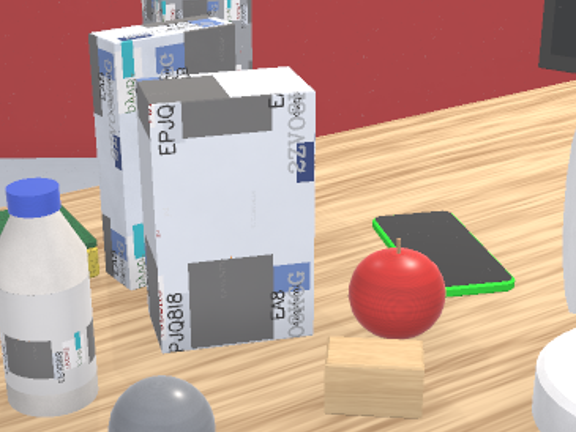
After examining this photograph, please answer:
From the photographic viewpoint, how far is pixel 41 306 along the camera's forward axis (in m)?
0.611

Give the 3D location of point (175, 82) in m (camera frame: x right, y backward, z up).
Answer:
(-0.070, -0.690, 0.084)

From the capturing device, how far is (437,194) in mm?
975

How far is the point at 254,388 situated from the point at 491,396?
5.57 inches

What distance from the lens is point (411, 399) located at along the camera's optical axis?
2.077 feet

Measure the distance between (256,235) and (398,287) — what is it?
9.5 cm

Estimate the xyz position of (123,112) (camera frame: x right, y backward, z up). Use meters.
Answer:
(-0.112, -0.747, 0.070)

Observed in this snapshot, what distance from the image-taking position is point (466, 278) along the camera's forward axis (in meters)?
0.797

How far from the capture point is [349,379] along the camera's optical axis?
24.87 inches

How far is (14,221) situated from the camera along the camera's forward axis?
1.997 feet

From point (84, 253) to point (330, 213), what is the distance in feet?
1.133

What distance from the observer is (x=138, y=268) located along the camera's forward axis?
79.3 centimetres

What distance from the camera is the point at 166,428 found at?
548 millimetres

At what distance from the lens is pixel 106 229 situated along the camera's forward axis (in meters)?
0.805

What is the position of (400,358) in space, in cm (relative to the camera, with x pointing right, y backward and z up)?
(6.4, -63.5, -8.2)
